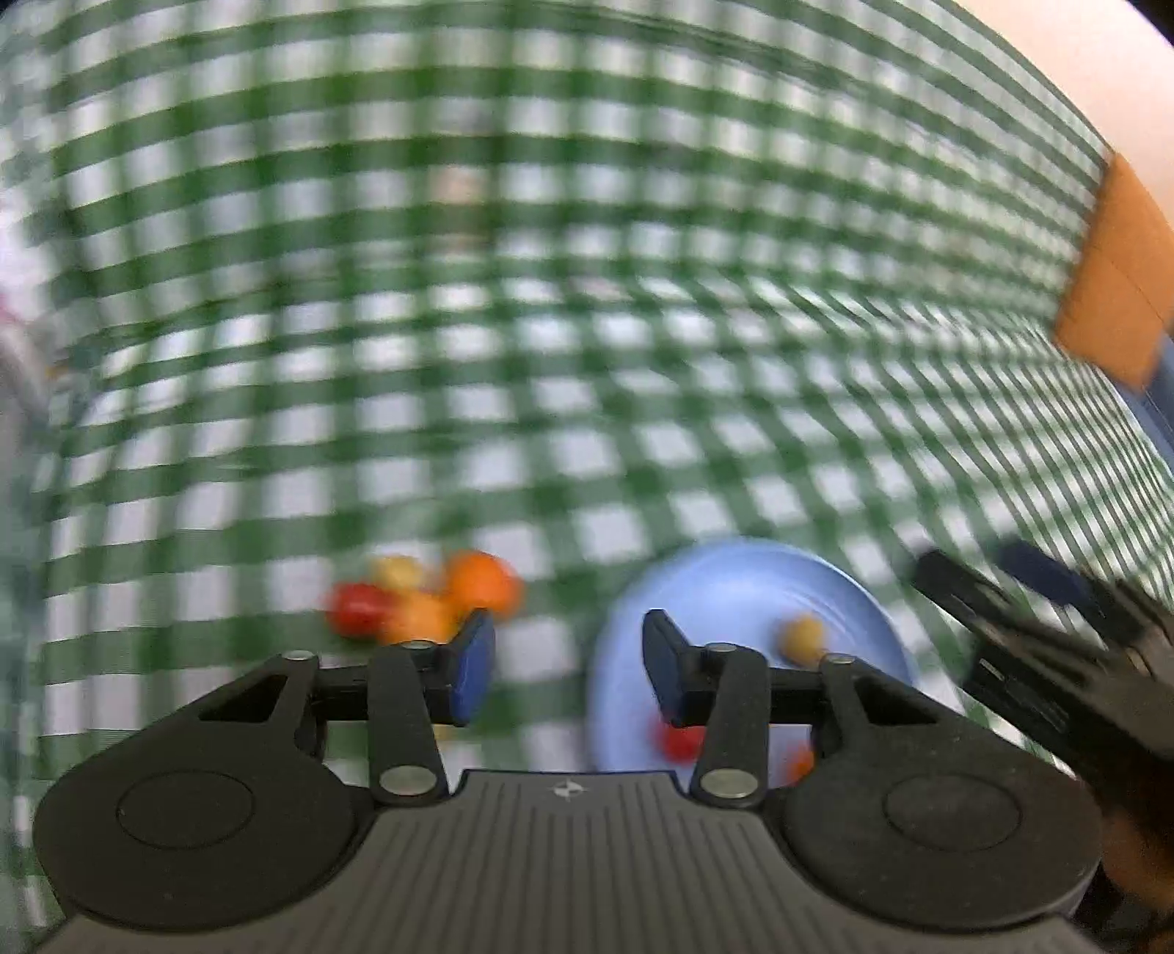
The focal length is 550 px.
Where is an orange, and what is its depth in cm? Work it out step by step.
Position in the image: (478, 581)
Opposite edges: (445, 584), (522, 584)
Size in the image = 522 − 445 = 77 px
Physical size ≈ 4.0 cm
Depth = focal length × physical size ÷ size in the image = 550 × 4.0 ÷ 77 = 28.6 cm
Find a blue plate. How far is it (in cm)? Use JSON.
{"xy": [731, 591], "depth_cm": 30.2}
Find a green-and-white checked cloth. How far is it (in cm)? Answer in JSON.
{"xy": [588, 289], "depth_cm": 44.3}
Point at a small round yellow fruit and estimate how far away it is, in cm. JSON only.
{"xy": [800, 641], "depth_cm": 27.8}
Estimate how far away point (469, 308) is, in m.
0.41
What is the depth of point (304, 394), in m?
0.34
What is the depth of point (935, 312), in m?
0.58
